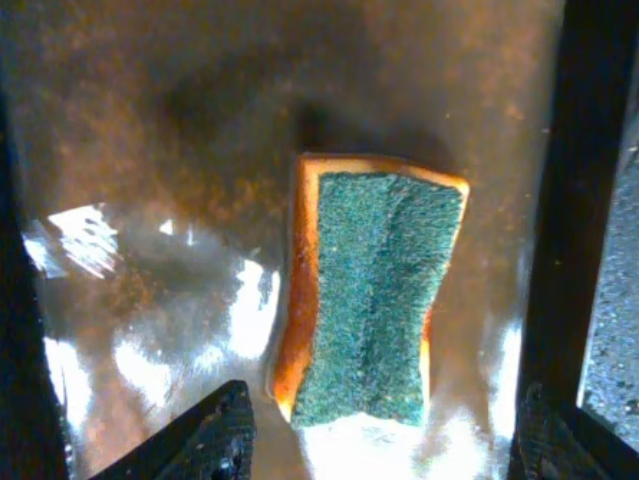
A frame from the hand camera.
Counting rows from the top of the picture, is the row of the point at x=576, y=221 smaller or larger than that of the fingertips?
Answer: The row number is smaller for the point at x=576, y=221.
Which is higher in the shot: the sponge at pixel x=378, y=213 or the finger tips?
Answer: The sponge at pixel x=378, y=213 is higher in the shot.
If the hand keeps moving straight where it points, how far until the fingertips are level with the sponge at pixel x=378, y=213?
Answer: Looks like 5.7 centimetres.
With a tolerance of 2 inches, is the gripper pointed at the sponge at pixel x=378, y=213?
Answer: Yes.
